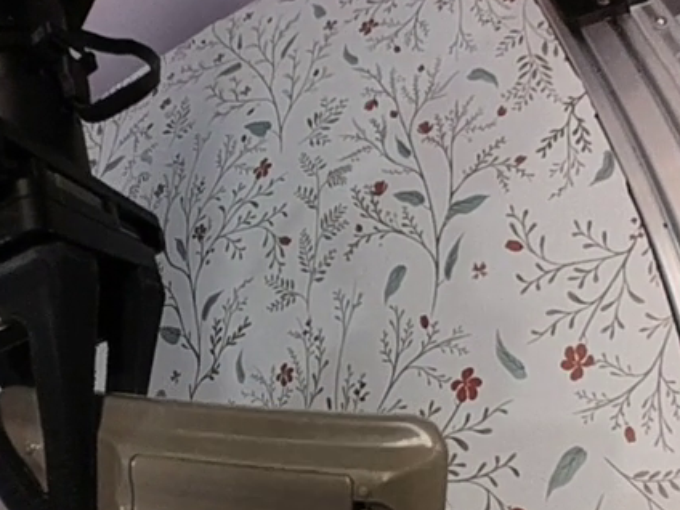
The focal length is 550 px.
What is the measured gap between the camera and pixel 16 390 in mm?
135

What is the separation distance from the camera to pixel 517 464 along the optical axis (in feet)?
0.86

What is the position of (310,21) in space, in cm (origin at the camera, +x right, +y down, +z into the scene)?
(-2.8, -23.4, 51.4)

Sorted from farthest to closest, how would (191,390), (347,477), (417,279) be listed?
(191,390)
(417,279)
(347,477)

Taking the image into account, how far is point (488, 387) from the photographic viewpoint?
11.37 inches

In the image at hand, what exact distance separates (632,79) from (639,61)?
0.02 metres

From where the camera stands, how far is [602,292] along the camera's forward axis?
0.915 ft

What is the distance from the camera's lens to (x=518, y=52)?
14.76 inches

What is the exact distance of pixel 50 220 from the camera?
4.50 inches

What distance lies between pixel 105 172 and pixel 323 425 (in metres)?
0.55

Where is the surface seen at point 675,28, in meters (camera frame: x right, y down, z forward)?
(0.237, -0.163, 0.317)

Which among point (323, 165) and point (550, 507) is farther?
point (323, 165)

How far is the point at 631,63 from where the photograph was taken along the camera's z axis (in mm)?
325

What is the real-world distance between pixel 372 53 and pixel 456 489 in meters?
0.35

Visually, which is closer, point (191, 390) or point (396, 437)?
point (396, 437)

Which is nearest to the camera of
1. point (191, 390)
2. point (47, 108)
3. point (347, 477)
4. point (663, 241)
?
point (347, 477)

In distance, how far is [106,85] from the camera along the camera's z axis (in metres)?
0.71

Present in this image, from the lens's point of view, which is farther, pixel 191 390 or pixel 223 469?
pixel 191 390

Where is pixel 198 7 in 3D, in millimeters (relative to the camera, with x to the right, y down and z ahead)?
(-177, -318, 635)

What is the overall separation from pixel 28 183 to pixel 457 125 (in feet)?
1.03

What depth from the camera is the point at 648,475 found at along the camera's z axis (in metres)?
0.23

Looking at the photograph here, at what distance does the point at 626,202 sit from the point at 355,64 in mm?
258
